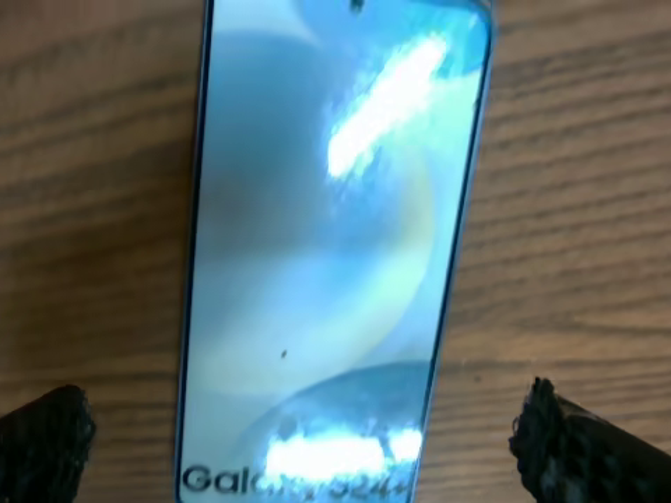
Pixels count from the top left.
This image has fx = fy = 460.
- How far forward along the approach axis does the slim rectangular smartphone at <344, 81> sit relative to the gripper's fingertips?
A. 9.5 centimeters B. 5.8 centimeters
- B
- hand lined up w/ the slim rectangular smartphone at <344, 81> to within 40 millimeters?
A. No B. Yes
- A
